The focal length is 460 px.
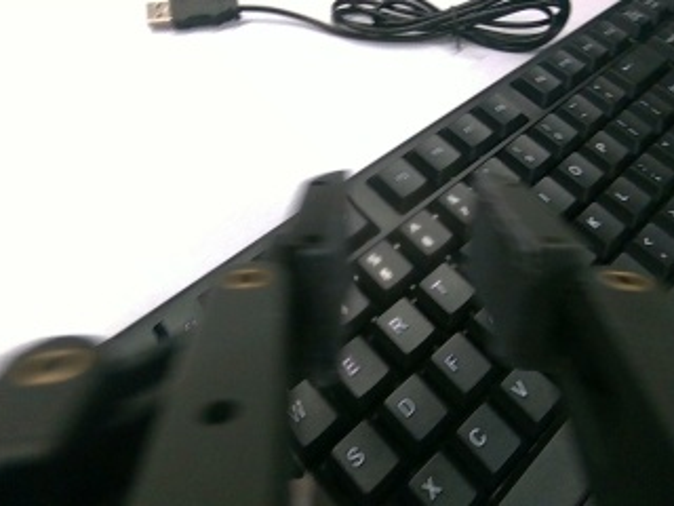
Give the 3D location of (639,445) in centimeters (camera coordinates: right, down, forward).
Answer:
(3.9, 2.5, 5.5)

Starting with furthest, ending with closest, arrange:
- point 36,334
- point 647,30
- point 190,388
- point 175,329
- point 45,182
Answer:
point 647,30
point 45,182
point 36,334
point 175,329
point 190,388

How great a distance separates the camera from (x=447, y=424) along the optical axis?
124 mm

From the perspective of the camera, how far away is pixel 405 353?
0.430ft

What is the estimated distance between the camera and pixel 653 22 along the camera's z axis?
0.21 m

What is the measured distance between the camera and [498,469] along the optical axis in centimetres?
11.6

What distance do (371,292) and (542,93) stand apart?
117 millimetres

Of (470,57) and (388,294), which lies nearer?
(388,294)

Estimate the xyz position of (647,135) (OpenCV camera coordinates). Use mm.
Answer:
(127, -48, 174)

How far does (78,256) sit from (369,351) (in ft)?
0.37

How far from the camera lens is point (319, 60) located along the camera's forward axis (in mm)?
230

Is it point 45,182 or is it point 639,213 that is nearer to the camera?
point 639,213

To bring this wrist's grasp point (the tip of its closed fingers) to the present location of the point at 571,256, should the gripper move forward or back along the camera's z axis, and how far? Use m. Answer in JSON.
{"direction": "back", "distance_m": 0.028}

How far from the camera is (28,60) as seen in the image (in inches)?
8.96

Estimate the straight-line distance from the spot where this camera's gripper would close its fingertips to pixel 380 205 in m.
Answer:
0.06

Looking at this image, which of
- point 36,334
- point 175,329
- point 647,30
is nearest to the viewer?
point 175,329

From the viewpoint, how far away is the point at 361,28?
234 mm

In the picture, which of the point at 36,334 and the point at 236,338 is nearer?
the point at 236,338

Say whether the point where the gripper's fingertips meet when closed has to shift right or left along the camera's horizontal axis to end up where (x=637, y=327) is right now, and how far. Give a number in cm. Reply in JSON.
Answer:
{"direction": "right", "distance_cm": 3.1}

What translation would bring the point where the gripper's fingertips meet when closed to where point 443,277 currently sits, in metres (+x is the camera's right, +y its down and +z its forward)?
(0.019, 0.012, 0.036)

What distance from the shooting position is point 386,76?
8.80 inches

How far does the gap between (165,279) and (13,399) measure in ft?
0.36

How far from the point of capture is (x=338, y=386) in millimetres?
128

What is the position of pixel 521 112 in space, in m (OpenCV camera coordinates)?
(0.075, -0.057, 0.179)

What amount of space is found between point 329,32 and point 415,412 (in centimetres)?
19.9

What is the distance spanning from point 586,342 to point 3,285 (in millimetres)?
182

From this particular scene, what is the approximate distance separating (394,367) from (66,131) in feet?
0.56
